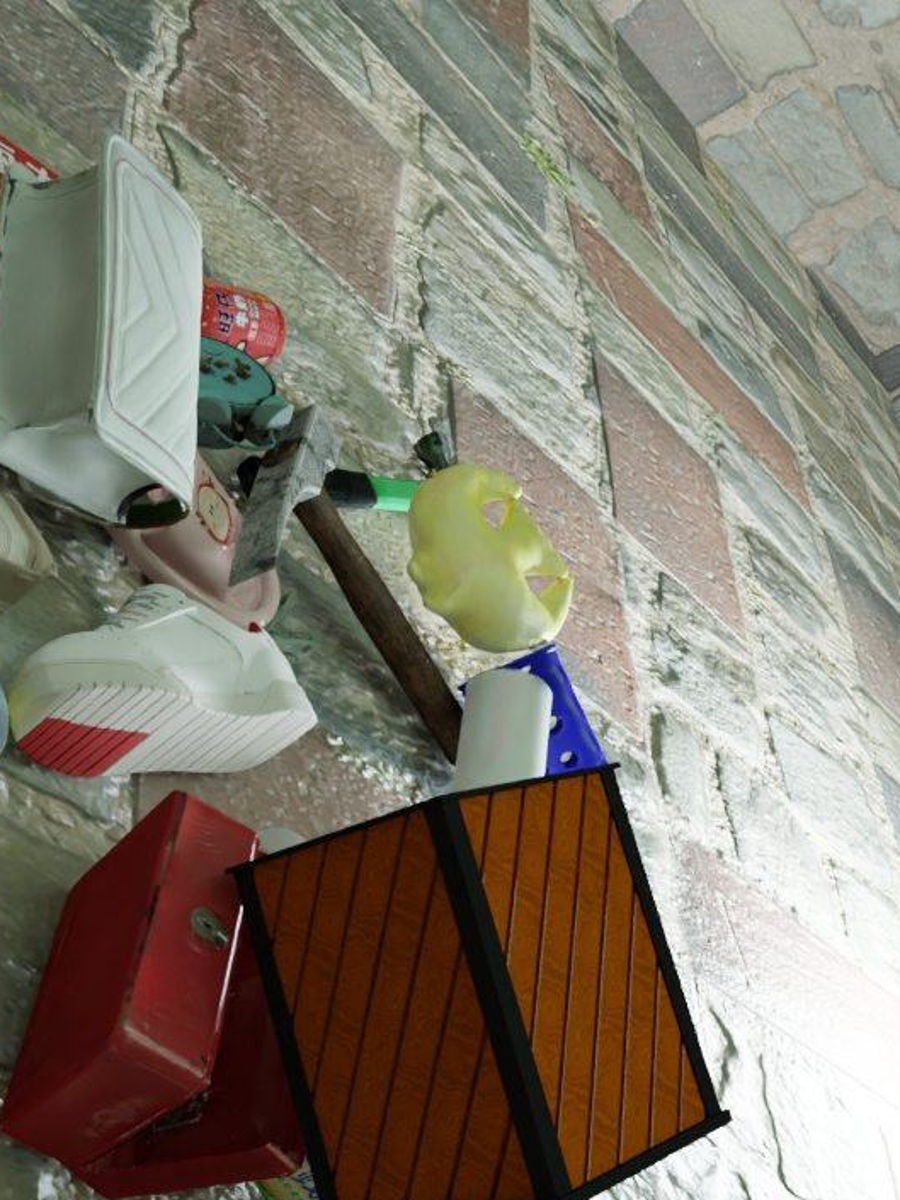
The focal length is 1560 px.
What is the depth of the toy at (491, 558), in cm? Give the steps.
Edge pixels: (489, 468), (491, 653)
True size parallel to the image plane ~ 15.0 cm
Size in pixels = sqrt((491 - 489)**2 + (653 - 468)**2) = 185 px
Depth = focal length * true size / size in pixels = 1560 * 15.0 / 185 = 126.5 cm
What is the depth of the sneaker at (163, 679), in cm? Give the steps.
Edge pixels: (10, 720), (316, 712)
True size parallel to the image plane ~ 18.0 cm
Size in pixels = sqrt((316 - 10)**2 + (720 - 712)**2) = 306 px
Depth = focal length * true size / size in pixels = 1560 * 18.0 / 306 = 91.8 cm
